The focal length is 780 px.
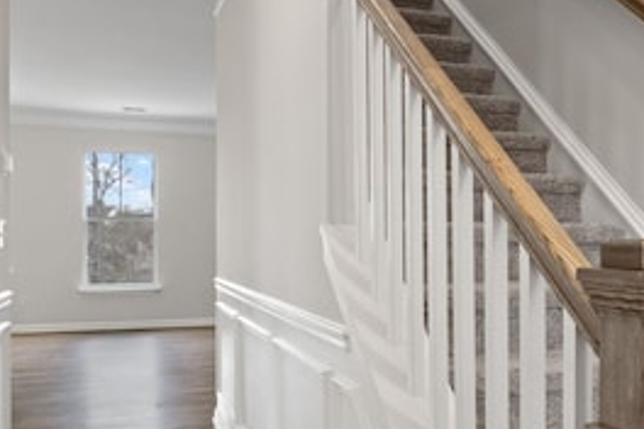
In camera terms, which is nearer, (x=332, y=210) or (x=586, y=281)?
(x=586, y=281)

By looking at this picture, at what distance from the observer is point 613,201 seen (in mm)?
2470

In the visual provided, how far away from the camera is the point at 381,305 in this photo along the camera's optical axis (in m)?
1.97

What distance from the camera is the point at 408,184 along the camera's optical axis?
1.78m

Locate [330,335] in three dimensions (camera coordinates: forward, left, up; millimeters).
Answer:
(2258, -34, -349)

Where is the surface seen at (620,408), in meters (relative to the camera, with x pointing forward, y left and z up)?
(0.85, -0.35, -0.23)

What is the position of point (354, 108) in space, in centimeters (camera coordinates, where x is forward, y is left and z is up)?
(219, -10, 29)

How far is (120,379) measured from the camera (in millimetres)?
6719

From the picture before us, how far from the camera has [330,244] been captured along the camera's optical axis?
2.26 metres

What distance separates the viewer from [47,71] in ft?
25.8

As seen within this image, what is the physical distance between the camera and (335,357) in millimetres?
2235

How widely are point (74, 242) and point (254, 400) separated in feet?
23.9

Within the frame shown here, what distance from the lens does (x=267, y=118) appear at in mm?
3380

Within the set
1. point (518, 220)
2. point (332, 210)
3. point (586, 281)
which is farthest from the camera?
point (332, 210)

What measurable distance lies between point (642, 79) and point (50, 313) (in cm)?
914

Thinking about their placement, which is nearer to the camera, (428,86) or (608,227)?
(428,86)

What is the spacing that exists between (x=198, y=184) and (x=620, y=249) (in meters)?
10.1

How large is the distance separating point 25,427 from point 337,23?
382cm

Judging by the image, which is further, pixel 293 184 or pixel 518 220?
pixel 293 184

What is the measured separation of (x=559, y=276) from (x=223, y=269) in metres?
3.71

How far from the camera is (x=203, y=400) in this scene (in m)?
5.69

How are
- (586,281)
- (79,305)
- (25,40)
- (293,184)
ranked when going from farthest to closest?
(79,305) > (25,40) > (293,184) > (586,281)

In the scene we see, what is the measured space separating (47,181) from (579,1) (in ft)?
28.6
